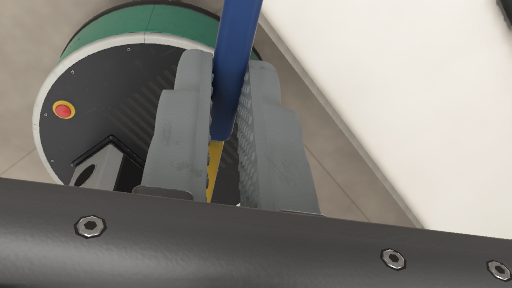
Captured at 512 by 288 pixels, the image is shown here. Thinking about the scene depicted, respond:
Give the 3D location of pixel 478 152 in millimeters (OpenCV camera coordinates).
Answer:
(246, 9, 504)

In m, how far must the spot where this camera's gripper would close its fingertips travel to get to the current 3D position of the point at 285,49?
0.320

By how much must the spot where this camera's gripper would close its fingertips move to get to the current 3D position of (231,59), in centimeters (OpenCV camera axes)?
(0.3, -0.5, -1.4)

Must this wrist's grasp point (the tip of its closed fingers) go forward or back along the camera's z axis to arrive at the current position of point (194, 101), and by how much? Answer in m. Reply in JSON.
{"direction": "back", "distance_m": 0.036}

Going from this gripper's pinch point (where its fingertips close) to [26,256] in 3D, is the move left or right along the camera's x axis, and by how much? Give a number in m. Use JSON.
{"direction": "left", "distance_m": 0.021}

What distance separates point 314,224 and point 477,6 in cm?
39.3

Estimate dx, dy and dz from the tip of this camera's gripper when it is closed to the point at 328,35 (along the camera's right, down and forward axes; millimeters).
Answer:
(76, -75, 248)

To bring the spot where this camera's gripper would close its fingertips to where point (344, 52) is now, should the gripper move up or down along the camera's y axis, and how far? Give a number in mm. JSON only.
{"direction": "up", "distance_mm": 62}

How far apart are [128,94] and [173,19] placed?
19.2 cm

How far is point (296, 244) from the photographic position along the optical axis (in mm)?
77

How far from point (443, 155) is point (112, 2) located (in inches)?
36.69

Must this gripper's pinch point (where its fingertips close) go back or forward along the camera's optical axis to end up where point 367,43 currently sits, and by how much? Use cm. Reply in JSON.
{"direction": "forward", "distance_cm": 25.4}

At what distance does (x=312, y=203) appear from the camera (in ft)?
0.344

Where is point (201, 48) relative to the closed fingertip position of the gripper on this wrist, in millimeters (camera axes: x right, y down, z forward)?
(-102, -175, 781)

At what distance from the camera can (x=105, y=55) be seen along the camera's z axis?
0.940m

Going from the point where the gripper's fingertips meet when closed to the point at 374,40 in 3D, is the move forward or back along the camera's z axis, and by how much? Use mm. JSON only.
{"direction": "forward", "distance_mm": 253}

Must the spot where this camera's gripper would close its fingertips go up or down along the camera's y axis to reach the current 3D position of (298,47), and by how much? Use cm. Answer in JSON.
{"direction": "up", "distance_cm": 6.5}

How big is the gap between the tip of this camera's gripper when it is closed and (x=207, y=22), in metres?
0.934

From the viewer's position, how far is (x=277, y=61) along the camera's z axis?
1268mm

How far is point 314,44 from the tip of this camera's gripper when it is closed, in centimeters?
26.9
